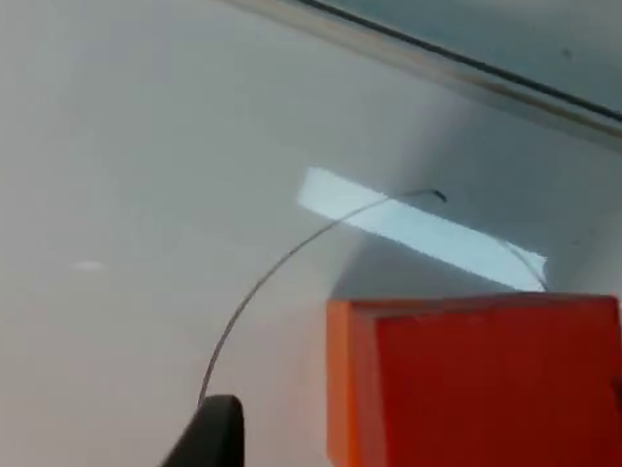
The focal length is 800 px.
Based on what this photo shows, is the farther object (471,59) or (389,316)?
(471,59)

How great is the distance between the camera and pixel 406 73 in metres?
0.263

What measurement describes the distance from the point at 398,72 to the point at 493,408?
0.431 ft

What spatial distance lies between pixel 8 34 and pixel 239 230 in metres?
0.097

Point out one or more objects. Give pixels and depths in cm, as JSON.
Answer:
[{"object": "red cube", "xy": [493, 411], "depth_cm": 16.7}]

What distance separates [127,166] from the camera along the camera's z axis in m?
0.258

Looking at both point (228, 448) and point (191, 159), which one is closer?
point (228, 448)

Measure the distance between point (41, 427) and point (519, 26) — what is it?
205 millimetres

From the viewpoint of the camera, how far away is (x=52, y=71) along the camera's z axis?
256 mm

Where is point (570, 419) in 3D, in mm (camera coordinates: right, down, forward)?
(53, 38, 168)

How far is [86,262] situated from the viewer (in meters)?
0.258

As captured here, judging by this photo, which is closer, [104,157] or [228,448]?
[228,448]

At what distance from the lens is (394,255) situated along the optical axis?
264 mm

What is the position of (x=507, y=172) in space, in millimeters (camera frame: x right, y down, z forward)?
(65, -20, 266)

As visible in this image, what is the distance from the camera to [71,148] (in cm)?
25.7

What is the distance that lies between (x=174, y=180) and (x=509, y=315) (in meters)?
0.131

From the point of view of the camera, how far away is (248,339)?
0.261 m

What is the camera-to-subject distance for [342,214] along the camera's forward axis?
26.2 cm
